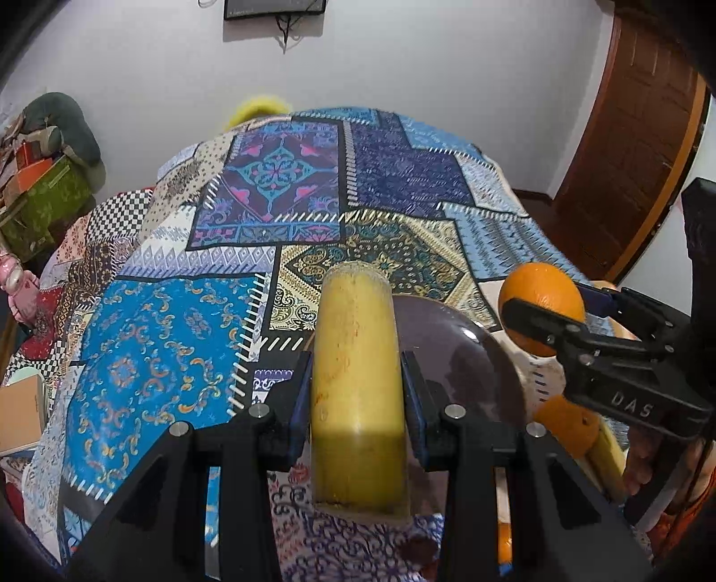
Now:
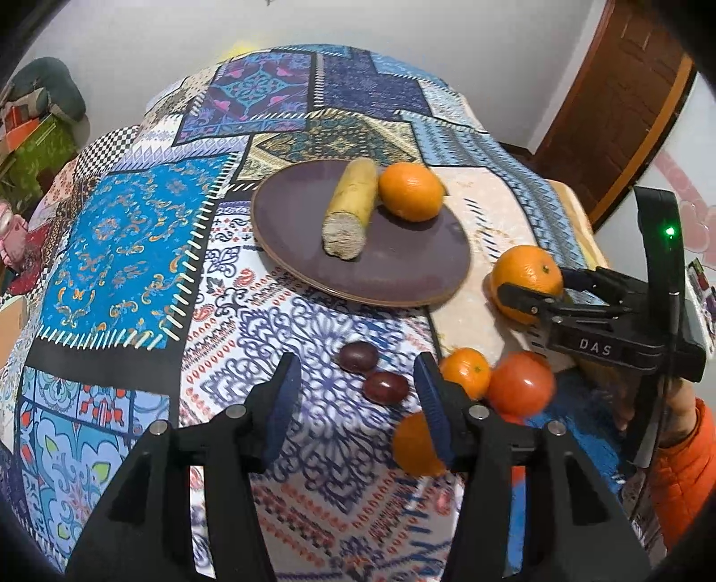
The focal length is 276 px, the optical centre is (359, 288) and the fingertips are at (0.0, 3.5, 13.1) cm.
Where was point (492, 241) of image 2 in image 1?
[543, 381]
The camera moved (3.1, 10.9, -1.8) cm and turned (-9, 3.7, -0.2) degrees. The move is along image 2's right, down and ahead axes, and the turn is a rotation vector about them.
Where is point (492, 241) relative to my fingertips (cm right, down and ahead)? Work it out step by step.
Match in image 1: (543, 381)
Lens distortion: too large to triangulate
Estimated depth ≈ 26.5 cm
Right of the camera ≈ 14.2 cm
Down from the camera ≈ -5.0 cm
From the fingertips = (right, down, depth) − fingertips = (14.2, -5.0, 26.5) − (0.0, 3.5, 13.1) = (14.2, -8.5, 13.4) cm
Between the fingers? no
